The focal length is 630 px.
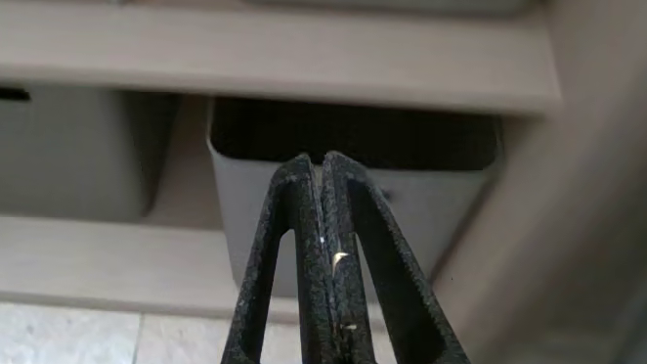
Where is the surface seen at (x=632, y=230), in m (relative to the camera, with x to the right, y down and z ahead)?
(0.194, 0.031, 0.415)

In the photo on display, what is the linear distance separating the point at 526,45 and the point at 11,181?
0.631m

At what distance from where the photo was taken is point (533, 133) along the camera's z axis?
53.9cm

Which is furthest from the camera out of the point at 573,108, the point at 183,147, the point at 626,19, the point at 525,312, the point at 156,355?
the point at 183,147

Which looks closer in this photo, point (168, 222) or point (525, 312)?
point (525, 312)

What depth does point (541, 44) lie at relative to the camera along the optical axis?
51.5 cm

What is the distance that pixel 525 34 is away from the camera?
1.702 feet

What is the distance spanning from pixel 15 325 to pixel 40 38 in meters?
0.476

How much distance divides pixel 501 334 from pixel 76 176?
1.736 ft

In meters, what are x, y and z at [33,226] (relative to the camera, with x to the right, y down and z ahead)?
(-0.405, 0.062, 0.838)

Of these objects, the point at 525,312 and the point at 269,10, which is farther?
the point at 525,312

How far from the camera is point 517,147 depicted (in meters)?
0.569

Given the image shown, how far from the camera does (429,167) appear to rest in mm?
714

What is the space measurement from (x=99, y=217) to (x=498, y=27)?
58.8cm

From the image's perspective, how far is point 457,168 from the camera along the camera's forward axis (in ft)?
2.185

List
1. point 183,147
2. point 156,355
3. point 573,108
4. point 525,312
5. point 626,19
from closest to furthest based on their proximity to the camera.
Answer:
point 626,19 → point 573,108 → point 525,312 → point 156,355 → point 183,147

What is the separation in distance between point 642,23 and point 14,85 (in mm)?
556

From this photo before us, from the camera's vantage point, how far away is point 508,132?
0.591m

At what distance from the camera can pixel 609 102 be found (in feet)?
1.395

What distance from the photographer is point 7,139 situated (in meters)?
0.700

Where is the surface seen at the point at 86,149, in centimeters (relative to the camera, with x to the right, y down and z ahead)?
(-28.0, -3.8, 71.6)

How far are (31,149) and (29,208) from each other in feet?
0.503

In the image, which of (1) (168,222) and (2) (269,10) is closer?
(2) (269,10)
